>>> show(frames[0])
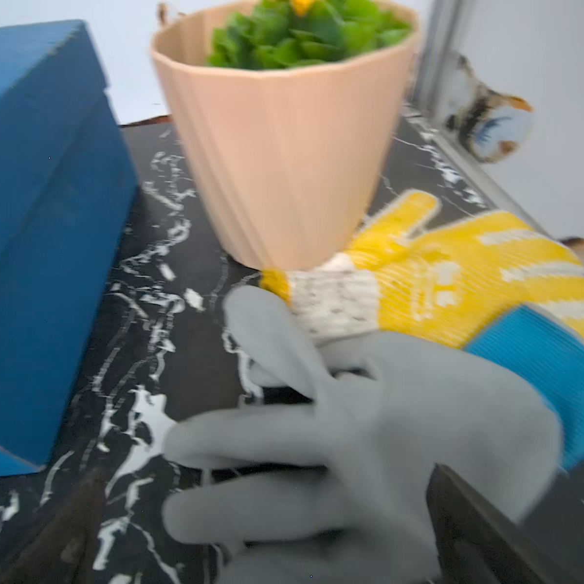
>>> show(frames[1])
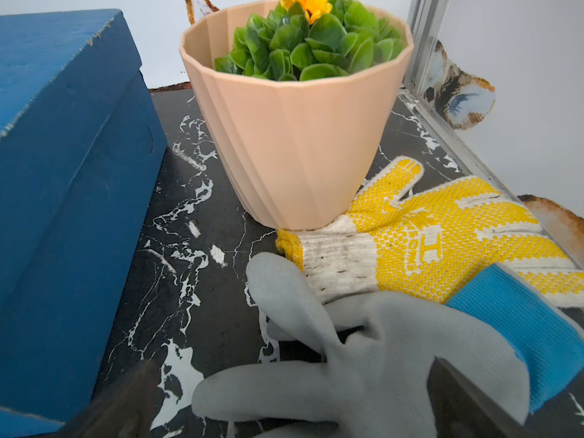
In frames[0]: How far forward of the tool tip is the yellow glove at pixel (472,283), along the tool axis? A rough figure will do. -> 117 mm ahead.
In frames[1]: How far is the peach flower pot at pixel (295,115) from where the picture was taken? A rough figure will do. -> That's 132 mm.
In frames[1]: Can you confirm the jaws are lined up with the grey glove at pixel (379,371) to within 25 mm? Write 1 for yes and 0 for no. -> 0
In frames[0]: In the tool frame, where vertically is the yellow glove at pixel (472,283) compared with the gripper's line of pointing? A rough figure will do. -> You need 6 mm up.
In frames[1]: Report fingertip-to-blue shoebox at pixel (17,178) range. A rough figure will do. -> 138 mm in a straight line.
